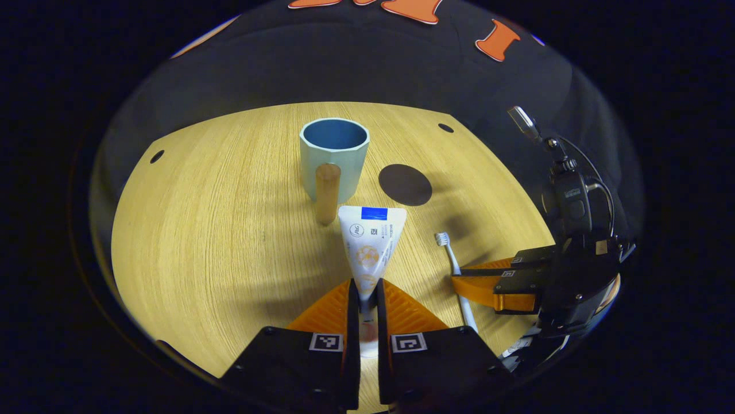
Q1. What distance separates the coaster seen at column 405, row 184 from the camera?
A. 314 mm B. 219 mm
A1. A. 314 mm

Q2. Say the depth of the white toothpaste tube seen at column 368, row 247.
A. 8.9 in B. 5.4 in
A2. B. 5.4 in

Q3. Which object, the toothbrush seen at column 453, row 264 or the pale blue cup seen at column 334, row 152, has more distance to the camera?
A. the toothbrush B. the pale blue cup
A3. A. the toothbrush

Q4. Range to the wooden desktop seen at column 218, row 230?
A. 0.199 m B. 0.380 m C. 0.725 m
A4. A. 0.199 m

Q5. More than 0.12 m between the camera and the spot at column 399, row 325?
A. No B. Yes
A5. A. No

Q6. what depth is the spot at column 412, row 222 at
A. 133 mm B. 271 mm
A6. B. 271 mm

